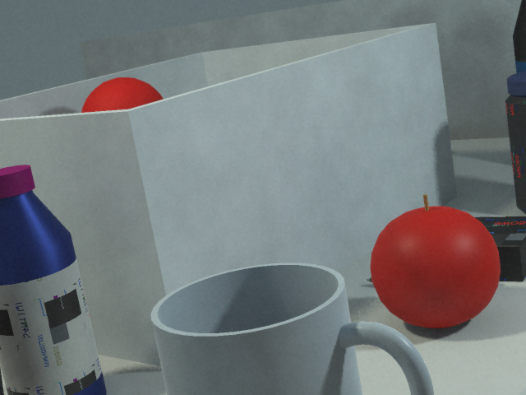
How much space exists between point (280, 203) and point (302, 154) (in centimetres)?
4.5

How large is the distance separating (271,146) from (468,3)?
0.58 meters

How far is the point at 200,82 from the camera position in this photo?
3.304 feet

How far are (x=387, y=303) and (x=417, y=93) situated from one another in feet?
1.00

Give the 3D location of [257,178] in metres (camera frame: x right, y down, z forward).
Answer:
(-0.004, -0.014, 0.630)

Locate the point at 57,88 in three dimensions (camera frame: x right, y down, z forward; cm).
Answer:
(-19.7, -10.5, 85.3)

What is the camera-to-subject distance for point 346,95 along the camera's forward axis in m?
0.72

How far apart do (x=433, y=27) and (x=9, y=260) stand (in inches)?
19.11

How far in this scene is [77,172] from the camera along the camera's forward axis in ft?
1.90

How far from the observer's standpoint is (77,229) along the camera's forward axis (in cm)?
59.7

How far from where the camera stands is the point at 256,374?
36.1cm

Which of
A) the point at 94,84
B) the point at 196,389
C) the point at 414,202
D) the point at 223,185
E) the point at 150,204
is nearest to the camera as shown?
the point at 196,389

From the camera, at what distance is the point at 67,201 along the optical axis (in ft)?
1.95

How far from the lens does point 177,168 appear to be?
567 mm

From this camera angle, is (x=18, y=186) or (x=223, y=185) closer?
(x=18, y=186)

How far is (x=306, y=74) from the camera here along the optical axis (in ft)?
2.21

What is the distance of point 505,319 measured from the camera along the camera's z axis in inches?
22.14

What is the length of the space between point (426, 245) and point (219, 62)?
51.9cm

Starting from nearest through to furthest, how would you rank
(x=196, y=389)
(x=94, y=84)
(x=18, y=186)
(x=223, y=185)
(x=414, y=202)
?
(x=196, y=389) → (x=18, y=186) → (x=223, y=185) → (x=414, y=202) → (x=94, y=84)

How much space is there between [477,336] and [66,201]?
0.28 m

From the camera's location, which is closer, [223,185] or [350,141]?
[223,185]

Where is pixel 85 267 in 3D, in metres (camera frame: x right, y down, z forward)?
(-0.121, 0.047, 0.604)

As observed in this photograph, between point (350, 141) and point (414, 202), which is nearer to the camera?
point (350, 141)
